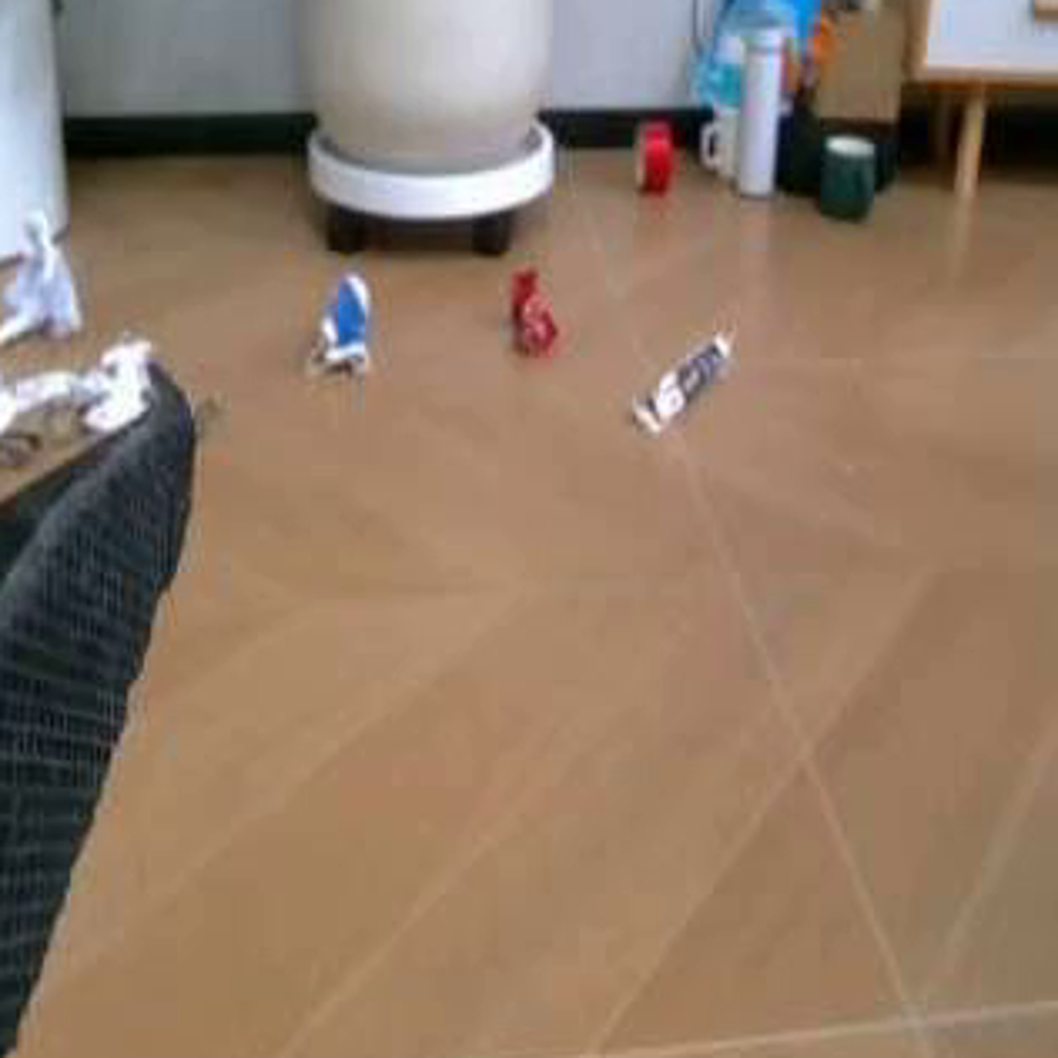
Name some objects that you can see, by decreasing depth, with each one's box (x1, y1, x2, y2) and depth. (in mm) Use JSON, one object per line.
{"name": "red tape roll", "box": [636, 121, 673, 194], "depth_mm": 1864}
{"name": "white bottle", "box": [737, 27, 787, 198], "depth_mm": 1827}
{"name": "dark green mug", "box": [817, 134, 877, 221], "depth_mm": 1751}
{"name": "red candy wrapper", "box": [509, 268, 559, 358], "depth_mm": 1371}
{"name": "blue candy wrapper", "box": [308, 275, 372, 375], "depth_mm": 1346}
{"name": "blue candy wrapper", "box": [629, 335, 733, 435], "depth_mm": 1293}

